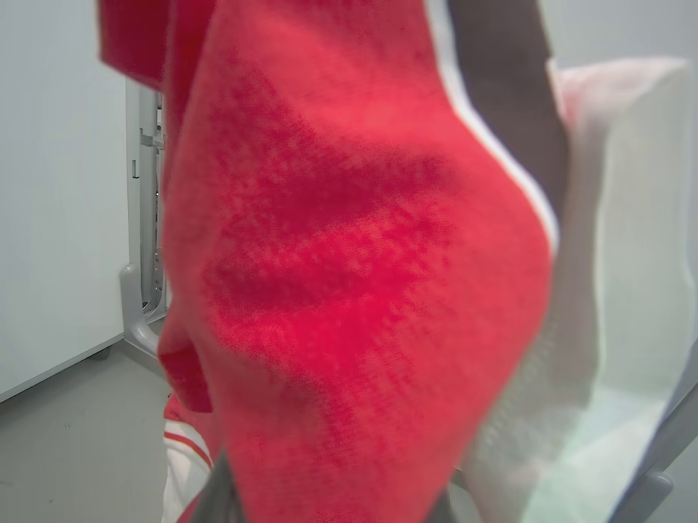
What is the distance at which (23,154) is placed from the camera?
19.49 inches

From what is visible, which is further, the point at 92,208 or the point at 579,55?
the point at 92,208

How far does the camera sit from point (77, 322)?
0.669m

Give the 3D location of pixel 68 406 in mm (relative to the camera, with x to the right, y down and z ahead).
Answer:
(-595, 307, 665)

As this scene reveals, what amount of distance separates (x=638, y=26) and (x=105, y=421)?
3.501 ft

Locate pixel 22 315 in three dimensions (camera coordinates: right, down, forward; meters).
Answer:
(-0.579, 0.093, 0.556)

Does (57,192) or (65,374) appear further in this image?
(65,374)

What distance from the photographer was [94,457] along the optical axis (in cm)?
58.8

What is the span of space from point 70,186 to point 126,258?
8.05 inches

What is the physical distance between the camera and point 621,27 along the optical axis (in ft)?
1.505

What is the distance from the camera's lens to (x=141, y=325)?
0.789 m

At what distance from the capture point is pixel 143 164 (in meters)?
0.720

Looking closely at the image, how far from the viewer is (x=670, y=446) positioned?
56.2cm

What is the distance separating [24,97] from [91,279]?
343 millimetres

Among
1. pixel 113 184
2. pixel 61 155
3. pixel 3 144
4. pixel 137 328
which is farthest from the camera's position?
pixel 137 328

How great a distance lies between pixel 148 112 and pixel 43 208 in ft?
0.908

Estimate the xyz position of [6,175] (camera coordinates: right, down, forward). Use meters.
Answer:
(-0.515, -0.133, 0.480)

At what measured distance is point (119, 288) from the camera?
2.440 ft

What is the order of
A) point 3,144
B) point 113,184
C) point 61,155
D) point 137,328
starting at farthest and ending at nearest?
point 137,328 > point 113,184 > point 61,155 > point 3,144

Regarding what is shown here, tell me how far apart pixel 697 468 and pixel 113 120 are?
1.138 meters

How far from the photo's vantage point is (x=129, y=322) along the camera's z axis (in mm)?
780

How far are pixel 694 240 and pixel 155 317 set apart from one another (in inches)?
42.21

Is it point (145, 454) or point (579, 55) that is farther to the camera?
point (145, 454)
